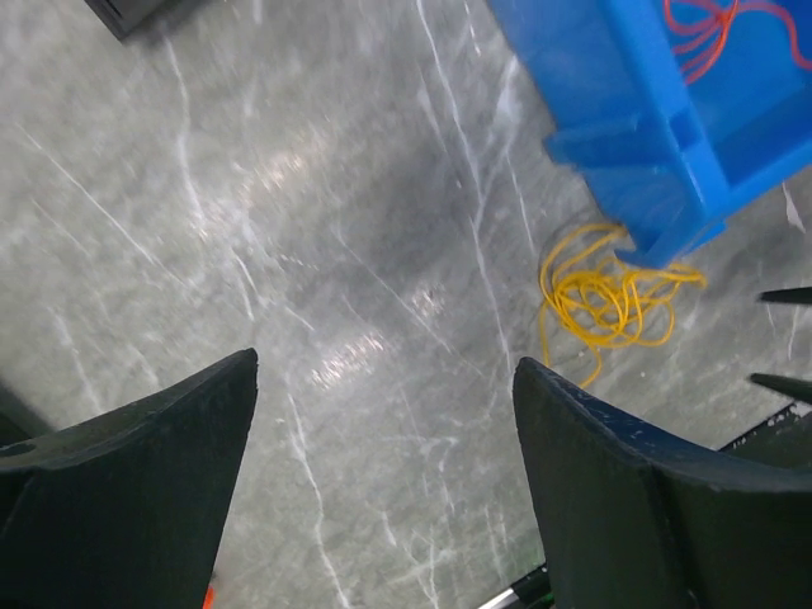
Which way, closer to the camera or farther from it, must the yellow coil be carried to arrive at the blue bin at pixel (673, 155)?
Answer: Closer
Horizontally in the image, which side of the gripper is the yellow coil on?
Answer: Right
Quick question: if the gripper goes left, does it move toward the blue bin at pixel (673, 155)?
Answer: No
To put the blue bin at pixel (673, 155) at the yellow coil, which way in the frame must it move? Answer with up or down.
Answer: Down
